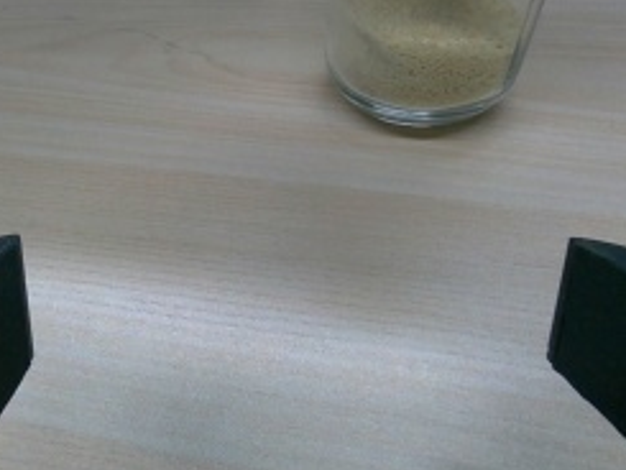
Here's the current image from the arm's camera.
Need the camera-distance difference: pixel column 371, row 190 minus pixel column 484, row 397. Roughly is fine. Tell me briefly.
4 centimetres more distance.

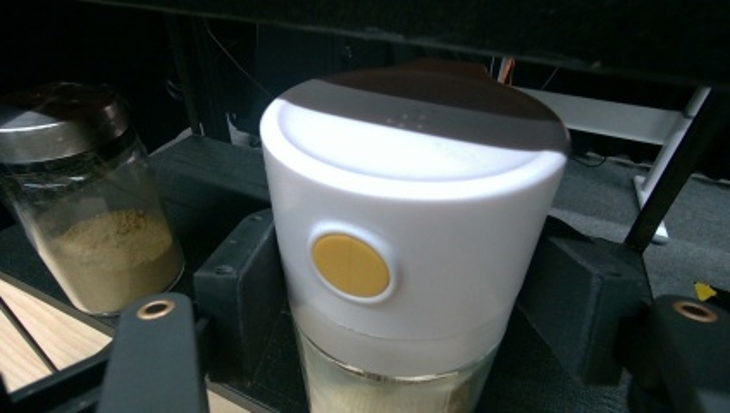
Need the camera-distance difference: pixel column 209, row 76 minus pixel column 119, row 102. Roughly is fine. Tell me briefly.
127 centimetres more distance.

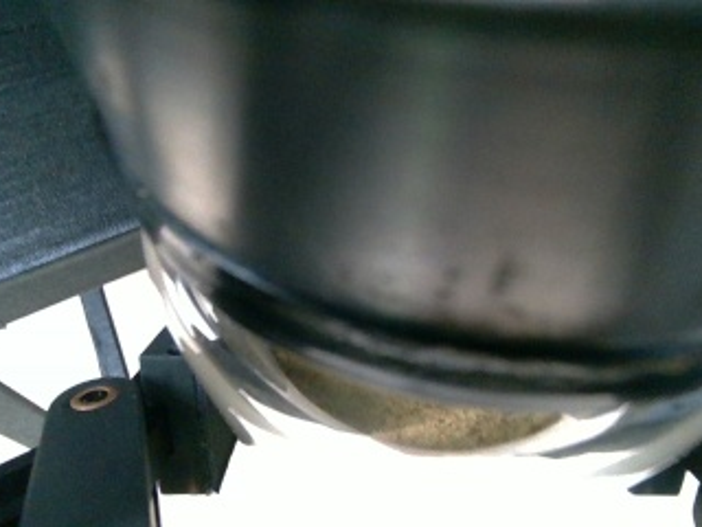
Need the camera-distance difference: pixel column 180, row 464 minus pixel column 137, row 501. Roughly is fine. Tell me briefly.
2 centimetres more distance.

